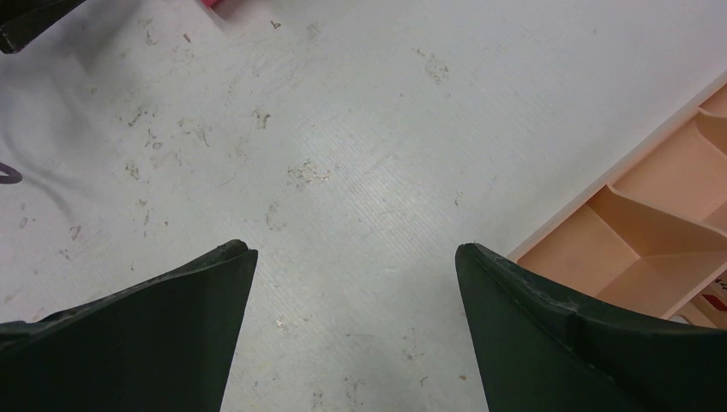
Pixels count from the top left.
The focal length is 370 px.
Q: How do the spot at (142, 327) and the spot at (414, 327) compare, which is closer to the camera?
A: spot at (142, 327)
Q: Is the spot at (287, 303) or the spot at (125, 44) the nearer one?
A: spot at (287, 303)
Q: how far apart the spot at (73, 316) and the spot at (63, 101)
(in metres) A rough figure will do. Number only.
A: 0.41
